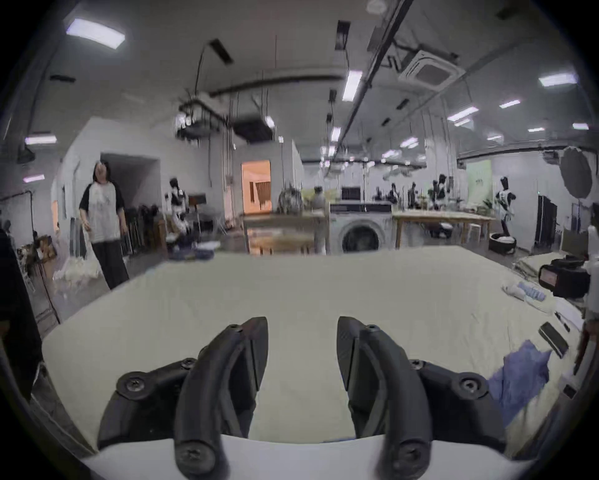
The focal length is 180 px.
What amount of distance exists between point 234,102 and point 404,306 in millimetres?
7377

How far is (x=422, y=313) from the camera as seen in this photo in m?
0.415

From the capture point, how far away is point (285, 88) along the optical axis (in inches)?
197.83

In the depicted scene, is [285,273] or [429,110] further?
[429,110]

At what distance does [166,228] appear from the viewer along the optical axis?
3.975 m

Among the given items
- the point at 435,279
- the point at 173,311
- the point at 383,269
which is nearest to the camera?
the point at 173,311

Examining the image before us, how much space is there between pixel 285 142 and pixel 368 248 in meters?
5.703

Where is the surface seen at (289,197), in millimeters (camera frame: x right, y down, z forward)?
(-106, -422, 1714)

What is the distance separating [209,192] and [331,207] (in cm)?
551.3

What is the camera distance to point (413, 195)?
5612mm

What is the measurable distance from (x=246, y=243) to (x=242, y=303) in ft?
4.692

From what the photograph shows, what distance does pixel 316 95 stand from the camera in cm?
559.1

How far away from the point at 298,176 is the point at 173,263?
7077 mm

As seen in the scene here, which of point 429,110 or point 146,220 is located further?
point 429,110

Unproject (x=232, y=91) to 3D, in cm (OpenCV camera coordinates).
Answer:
(-158.7, -350.7, 300.6)

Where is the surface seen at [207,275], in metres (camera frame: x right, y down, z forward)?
(-0.418, 0.157, 0.731)

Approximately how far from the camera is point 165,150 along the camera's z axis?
3.602m

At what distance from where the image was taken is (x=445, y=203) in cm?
324.9

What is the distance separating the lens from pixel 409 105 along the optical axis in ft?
17.556

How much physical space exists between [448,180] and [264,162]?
6845 millimetres

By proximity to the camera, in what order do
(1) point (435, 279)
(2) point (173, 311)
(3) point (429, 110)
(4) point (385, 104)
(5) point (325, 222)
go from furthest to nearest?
(4) point (385, 104) > (3) point (429, 110) > (5) point (325, 222) > (1) point (435, 279) > (2) point (173, 311)

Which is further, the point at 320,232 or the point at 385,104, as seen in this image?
the point at 385,104

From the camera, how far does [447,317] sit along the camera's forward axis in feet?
1.213
